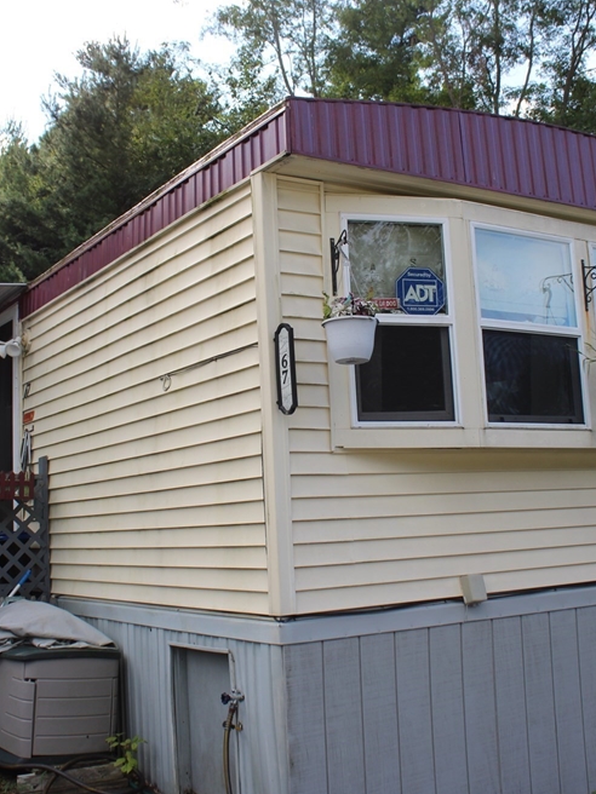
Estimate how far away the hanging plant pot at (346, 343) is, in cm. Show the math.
Edges: (322, 324), (377, 324)
True size ≈ 28.5 cm
Size in pixels = 377 - 322 = 55 px
Focal length ≈ 990 px
Distance from the camera = focal length * true size / size in pixels = 990 * 28.5 / 55 = 513.0 cm
